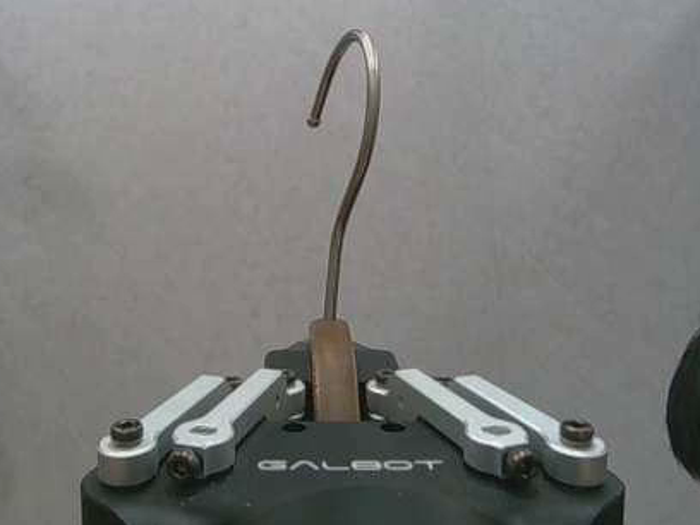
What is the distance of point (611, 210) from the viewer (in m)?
1.465

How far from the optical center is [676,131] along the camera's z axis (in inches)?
59.10

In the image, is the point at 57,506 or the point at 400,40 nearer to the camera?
the point at 57,506

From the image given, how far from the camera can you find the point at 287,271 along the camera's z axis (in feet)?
4.635

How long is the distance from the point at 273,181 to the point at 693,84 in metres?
0.956

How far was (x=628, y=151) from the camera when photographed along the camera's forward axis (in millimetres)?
1488

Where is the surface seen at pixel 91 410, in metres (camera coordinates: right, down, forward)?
(-0.525, 0.302, 1.349)

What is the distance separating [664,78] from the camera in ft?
4.988

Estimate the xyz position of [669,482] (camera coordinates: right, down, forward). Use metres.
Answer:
(0.612, 0.421, 1.375)

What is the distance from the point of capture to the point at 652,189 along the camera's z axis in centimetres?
147.6

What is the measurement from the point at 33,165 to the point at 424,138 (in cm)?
86.9

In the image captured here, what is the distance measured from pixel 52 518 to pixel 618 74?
151.7cm

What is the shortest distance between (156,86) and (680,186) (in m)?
1.164

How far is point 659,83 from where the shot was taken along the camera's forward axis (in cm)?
151.8

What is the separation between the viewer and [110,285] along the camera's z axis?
1391 mm

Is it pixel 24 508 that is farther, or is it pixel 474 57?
pixel 474 57
